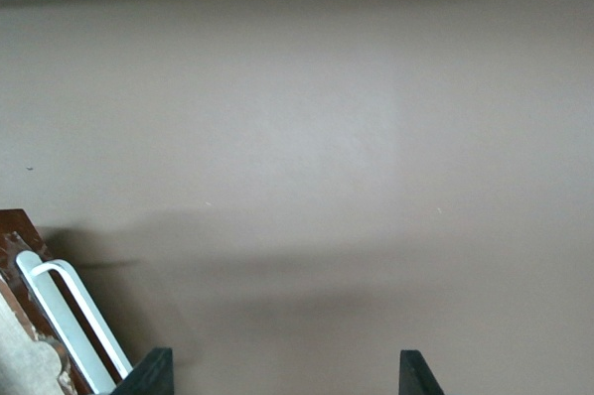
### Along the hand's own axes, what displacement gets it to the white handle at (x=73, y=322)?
Left 9.7 inches, down 4.3 inches, forward 9.5 inches.

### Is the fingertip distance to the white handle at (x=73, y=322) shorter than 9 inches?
Nope.

